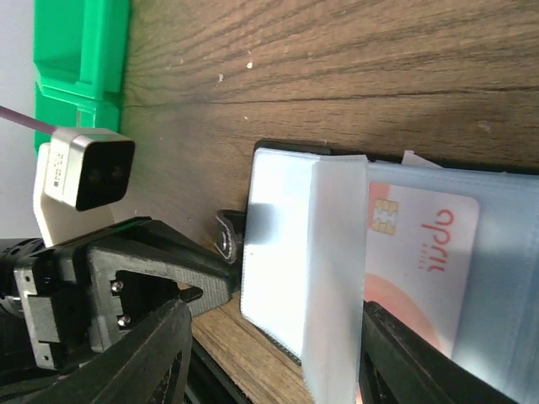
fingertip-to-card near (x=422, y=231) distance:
53 millimeters
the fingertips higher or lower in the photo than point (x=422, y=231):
lower
